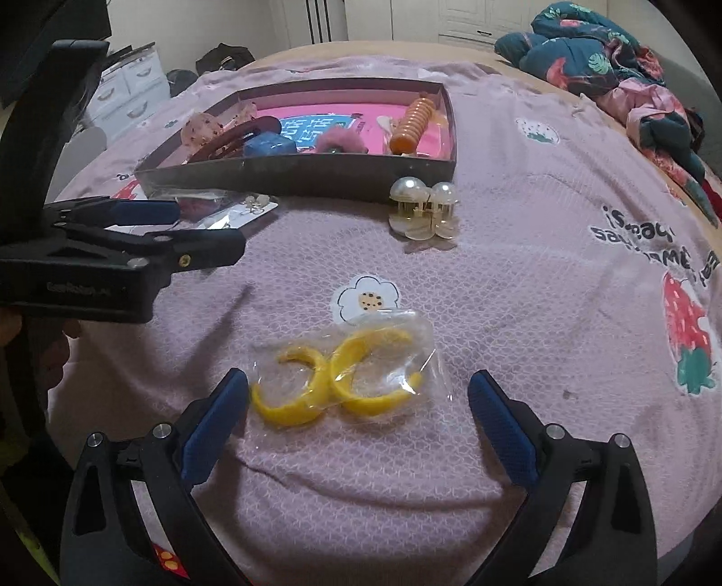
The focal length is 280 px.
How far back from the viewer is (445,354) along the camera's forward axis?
0.12 m

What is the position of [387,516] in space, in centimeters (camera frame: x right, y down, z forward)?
(1.1, 8.2, 7.8)

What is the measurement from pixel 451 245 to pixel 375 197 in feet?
0.20

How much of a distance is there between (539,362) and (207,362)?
160 millimetres

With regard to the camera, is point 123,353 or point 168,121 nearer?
point 123,353

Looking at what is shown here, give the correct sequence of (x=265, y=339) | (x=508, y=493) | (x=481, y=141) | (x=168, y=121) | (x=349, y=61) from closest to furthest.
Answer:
(x=508, y=493)
(x=265, y=339)
(x=481, y=141)
(x=168, y=121)
(x=349, y=61)

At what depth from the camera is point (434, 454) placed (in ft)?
0.30

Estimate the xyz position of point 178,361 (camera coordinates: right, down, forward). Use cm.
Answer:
(-9.5, 3.4, 12.1)

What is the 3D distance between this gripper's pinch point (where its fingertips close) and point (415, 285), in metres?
0.05

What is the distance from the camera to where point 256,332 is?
129 millimetres

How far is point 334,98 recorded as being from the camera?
0.30 m

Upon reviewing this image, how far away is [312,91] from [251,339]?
351 millimetres

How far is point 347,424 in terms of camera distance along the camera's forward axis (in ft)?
0.33

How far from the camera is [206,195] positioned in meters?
0.18

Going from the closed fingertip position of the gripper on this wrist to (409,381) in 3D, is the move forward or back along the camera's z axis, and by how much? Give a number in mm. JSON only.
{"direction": "back", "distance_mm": 21}

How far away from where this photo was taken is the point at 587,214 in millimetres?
161

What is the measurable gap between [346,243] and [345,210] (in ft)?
0.10

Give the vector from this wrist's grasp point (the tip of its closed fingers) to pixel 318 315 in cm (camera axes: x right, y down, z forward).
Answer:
(-2.0, -2.7, 0.4)

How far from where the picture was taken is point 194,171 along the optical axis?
7.07 inches

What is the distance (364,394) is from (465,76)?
0.58 meters

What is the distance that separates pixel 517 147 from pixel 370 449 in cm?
28.1

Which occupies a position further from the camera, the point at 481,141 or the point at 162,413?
the point at 481,141

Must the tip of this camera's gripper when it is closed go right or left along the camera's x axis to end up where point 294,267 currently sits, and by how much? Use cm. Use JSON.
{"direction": "left", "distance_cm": 3.7}

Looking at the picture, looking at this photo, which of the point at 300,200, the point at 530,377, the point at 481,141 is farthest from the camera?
the point at 481,141

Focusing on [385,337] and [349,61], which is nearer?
[385,337]

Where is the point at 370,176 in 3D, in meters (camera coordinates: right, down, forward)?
(0.008, -0.077, 0.166)

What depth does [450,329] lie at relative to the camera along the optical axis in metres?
0.12
